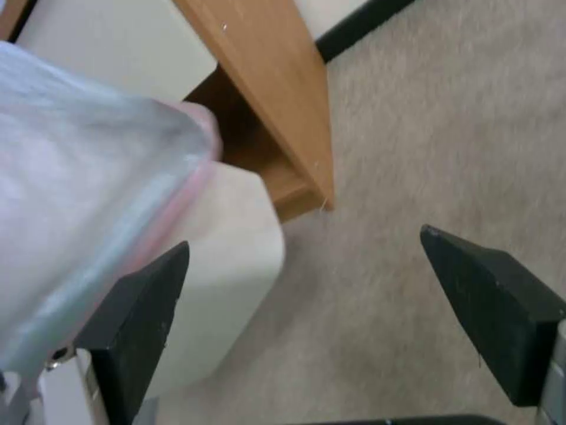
1. The spot at pixel [114, 74] — depth? Roughly is fine.
Somewhere near 365 millimeters.
2. Can you tell how far the spot at pixel [381, 254] is from the camera? Roughly is fine.
The spot at pixel [381, 254] sits about 449 millimeters away.
3. The spot at pixel [315, 203] and the spot at pixel [322, 75]: which of them is farther from the lens?
The farther one is the spot at pixel [322, 75].
4. The spot at pixel [257, 84] is less than 300 millimeters from camera, true? (Y/N)
N
